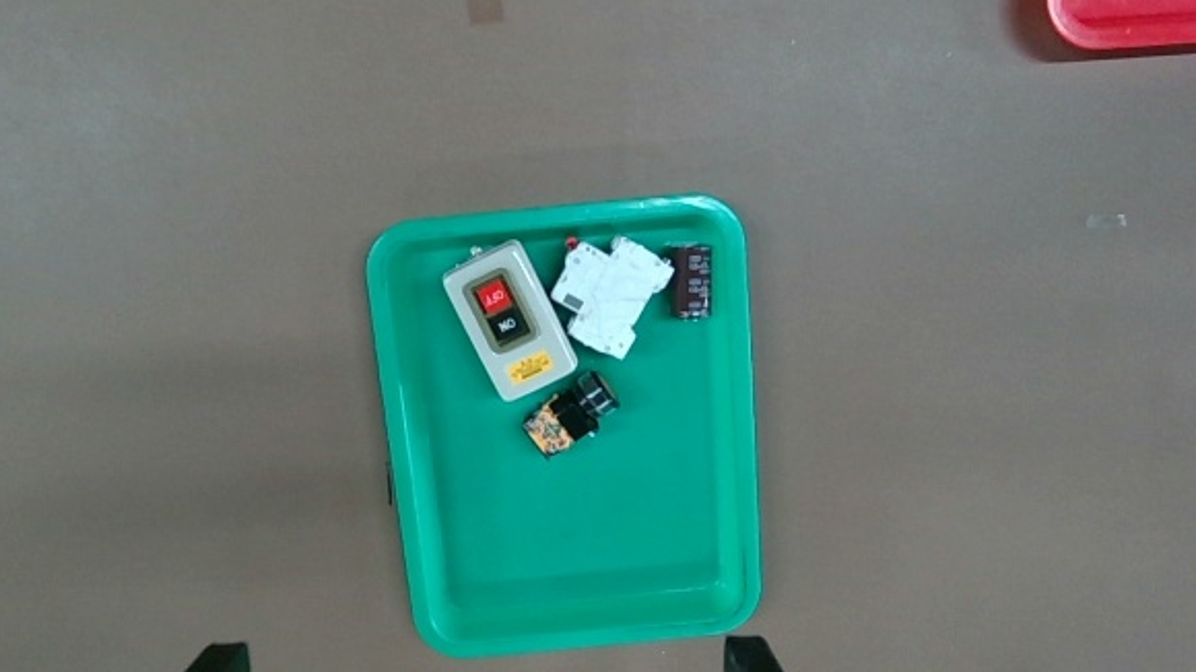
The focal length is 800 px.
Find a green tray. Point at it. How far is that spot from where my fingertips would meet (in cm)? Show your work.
Where the fingertips would meet: pixel (492, 655), depth ~ 16.4 cm
Green tray: pixel (625, 539), depth ~ 62.0 cm
Forward = object depth - fingertip depth = 62.0 - 16.4 = 45.6 cm
Right of the fingertips ~ 7.5 cm
Down from the fingertips ~ 8.2 cm
Total distance = sqrt(forward**2 + right**2 + down**2) = sqrt(45.6**2 + 7.5**2 + 8.2**2) = 46.9 cm
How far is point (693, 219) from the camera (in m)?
0.560
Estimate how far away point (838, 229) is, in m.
0.579
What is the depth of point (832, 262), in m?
0.584
